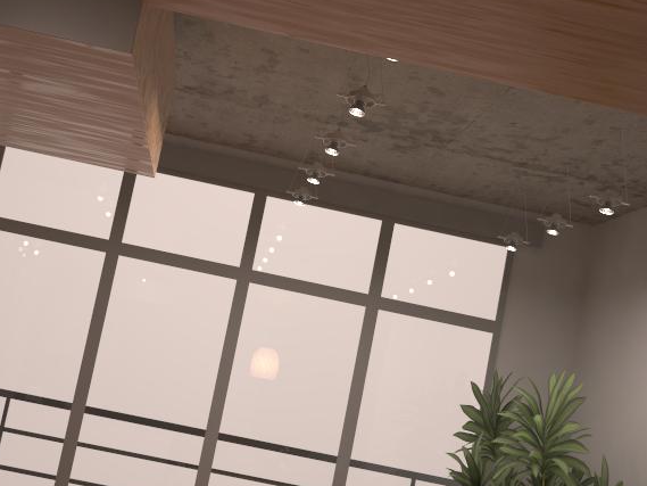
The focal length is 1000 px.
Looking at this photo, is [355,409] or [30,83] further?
[355,409]

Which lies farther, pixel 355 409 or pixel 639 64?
pixel 355 409

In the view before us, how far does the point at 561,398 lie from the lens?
6.26 m

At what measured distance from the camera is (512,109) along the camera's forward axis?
5.65 meters

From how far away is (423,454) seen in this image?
7.70 meters

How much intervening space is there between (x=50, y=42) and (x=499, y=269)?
5.22 metres

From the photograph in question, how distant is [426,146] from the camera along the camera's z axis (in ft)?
22.0

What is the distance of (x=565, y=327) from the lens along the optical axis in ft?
26.2

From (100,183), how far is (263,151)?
1275mm

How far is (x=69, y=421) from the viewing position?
737cm

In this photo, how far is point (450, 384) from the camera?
7.79 metres

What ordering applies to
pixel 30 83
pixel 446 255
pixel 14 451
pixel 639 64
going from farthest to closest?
1. pixel 446 255
2. pixel 14 451
3. pixel 30 83
4. pixel 639 64

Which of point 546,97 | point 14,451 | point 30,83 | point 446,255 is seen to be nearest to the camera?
point 30,83

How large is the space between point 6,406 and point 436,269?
135 inches

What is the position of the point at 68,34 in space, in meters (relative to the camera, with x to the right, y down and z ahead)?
(-0.84, -0.69, 3.30)

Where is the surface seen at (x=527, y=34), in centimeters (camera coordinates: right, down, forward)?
(60, -61, 302)

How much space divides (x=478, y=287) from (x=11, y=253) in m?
3.60

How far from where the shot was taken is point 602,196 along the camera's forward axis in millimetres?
5532

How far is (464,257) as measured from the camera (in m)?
7.94

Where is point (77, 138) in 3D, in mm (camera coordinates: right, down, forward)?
(-1185, -505, 4795)

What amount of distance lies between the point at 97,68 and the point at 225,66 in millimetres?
2309

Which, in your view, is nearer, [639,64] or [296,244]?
[639,64]

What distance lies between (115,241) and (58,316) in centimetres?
71
